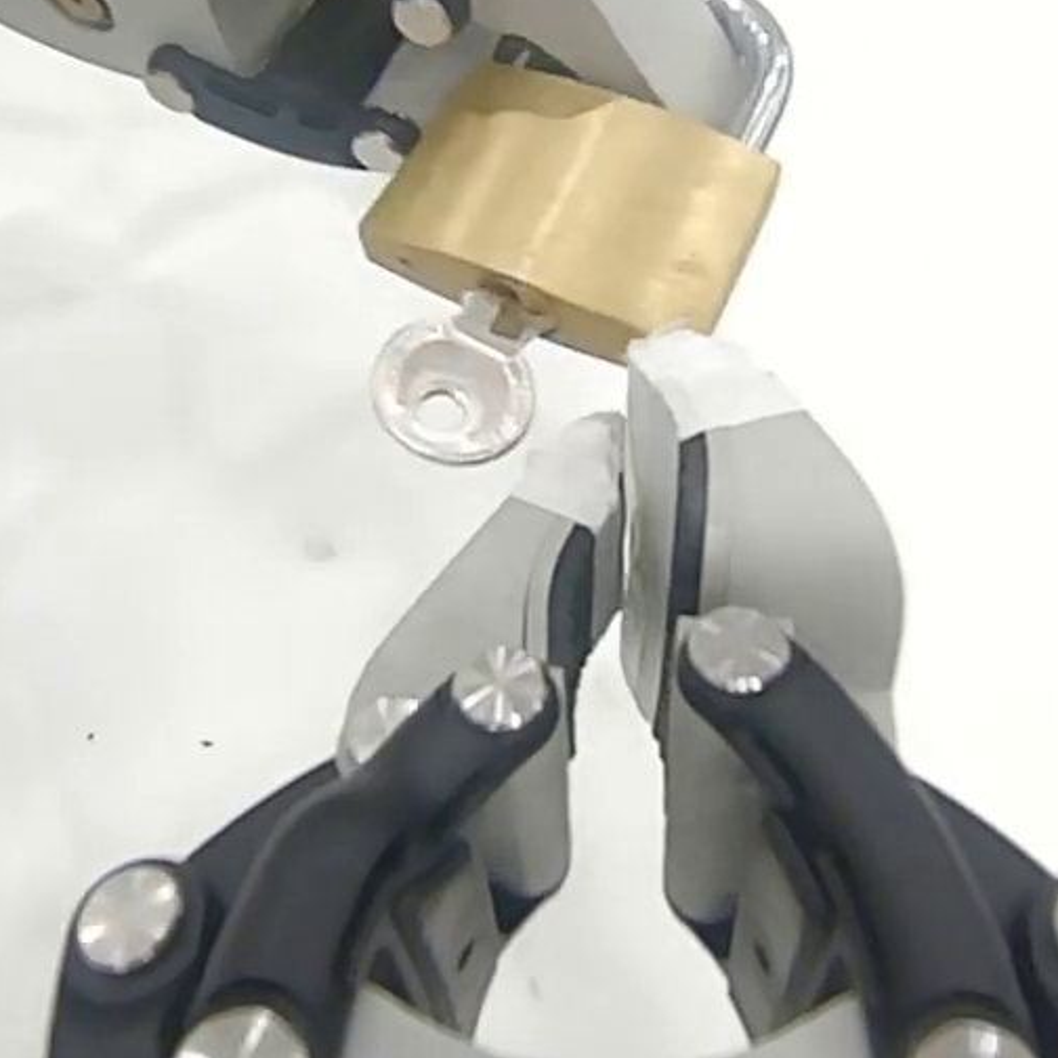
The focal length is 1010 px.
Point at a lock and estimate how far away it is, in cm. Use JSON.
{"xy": [576, 206], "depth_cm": 13.0}
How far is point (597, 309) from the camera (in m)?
0.129
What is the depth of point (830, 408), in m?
0.305
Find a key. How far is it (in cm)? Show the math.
Position in the image: (454, 393)
Edges: (375, 372), (534, 381)
Span in pixels = √((534 − 375)² + (381 − 372)²) = 159 px
True span ≈ 2.1 cm
Distance from the camera = focal length × true span / span in pixels = 1010 × 2.1 / 159 = 13.3 cm
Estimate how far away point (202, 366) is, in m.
0.282
